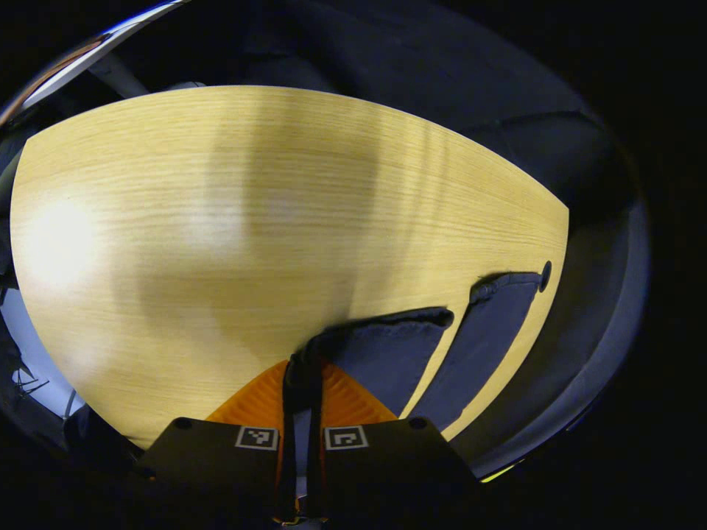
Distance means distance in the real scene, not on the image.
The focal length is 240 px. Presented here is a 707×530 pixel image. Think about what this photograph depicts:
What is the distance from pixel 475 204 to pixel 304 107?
141 mm

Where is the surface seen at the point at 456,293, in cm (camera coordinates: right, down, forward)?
(8.8, 2.6, 18.4)

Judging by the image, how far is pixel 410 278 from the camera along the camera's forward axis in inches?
6.14

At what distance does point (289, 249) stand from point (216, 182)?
0.053 meters

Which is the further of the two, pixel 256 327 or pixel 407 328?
pixel 407 328

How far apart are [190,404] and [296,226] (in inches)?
7.05

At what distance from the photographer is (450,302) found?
18.5 centimetres

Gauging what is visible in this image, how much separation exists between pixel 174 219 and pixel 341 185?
0.286 feet

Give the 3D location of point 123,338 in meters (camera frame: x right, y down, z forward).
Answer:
(-0.142, 0.055, 0.088)

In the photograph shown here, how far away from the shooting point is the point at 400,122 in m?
0.118

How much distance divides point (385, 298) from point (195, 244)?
0.119m

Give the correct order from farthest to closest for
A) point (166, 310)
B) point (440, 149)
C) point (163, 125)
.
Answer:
point (440, 149) > point (166, 310) > point (163, 125)

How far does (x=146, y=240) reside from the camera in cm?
8.3

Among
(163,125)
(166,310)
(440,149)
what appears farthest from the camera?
(440,149)

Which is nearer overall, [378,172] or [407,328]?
[378,172]

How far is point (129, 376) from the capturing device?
0.311ft

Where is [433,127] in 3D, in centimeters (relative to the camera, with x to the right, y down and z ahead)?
(5.9, -10.3, 12.8)

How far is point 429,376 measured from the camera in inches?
8.77

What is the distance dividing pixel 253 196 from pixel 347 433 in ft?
0.392

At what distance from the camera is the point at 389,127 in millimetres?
116

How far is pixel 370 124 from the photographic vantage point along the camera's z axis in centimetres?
11.1

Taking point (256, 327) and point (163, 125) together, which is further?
point (256, 327)

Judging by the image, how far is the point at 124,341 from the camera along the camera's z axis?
0.291 ft
